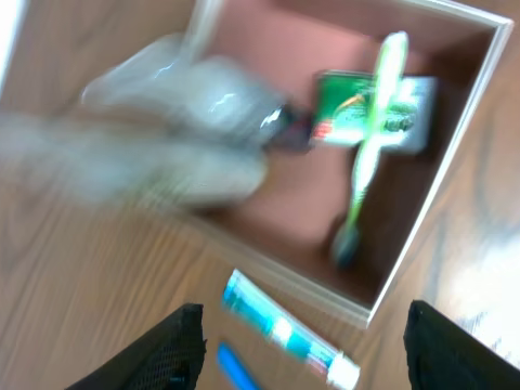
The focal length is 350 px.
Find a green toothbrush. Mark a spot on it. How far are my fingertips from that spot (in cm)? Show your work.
Where the fingertips would meet: at (292, 320), depth ~ 9.5 cm
Green toothbrush: at (391, 60), depth ~ 25.9 cm
Forward = object depth - fingertip depth = 25.9 - 9.5 = 16.4 cm
Right of the fingertips ~ 7.1 cm
Down from the fingertips ~ -13.4 cm
Distance = sqrt(forward**2 + right**2 + down**2) = sqrt(16.4**2 + 7.1**2 + (-13.4)**2) = 22.3 cm
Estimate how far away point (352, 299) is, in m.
0.231
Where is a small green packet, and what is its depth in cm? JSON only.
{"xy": [345, 87], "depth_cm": 28.2}
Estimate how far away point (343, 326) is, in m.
0.316
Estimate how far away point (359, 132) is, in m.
0.282
